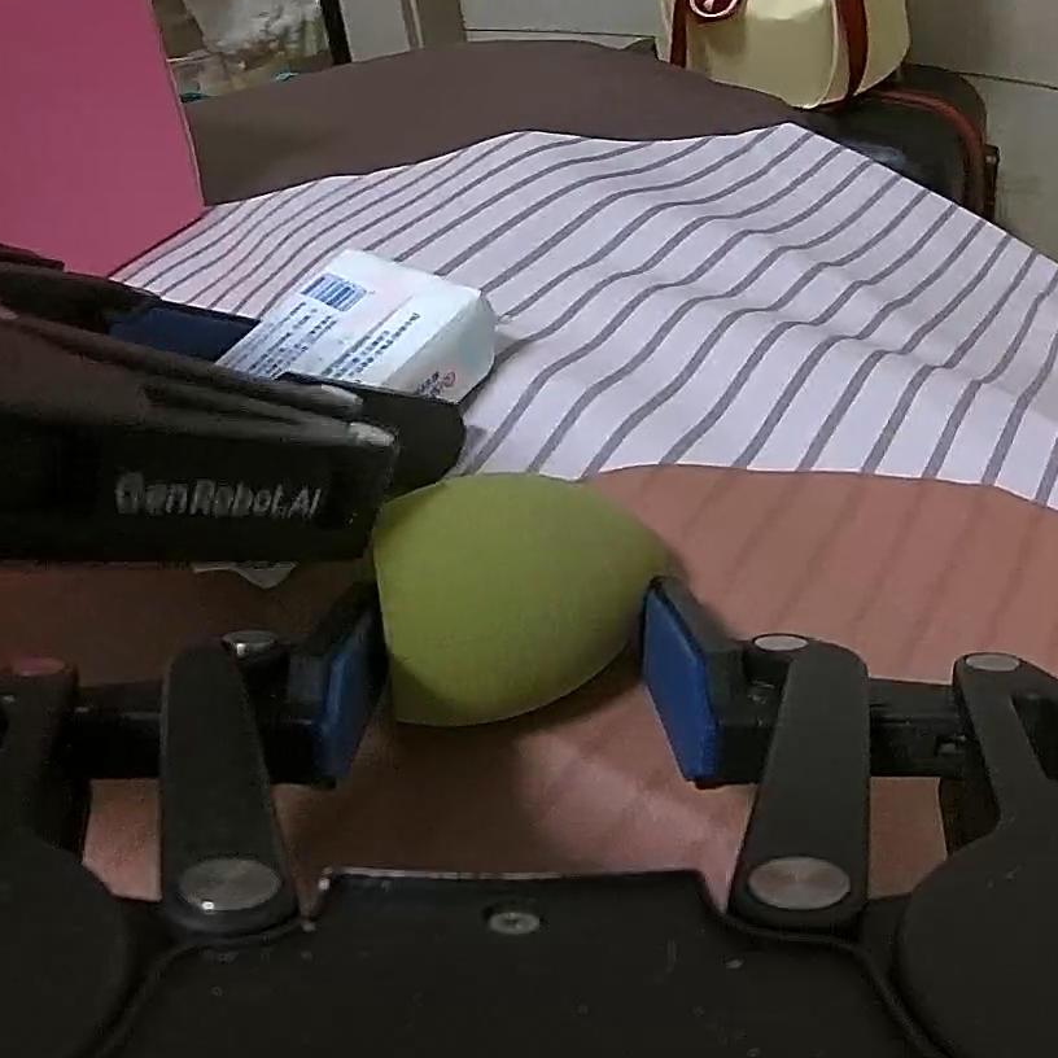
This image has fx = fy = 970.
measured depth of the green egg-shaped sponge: 13.4 cm.
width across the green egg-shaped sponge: 4.1 cm.
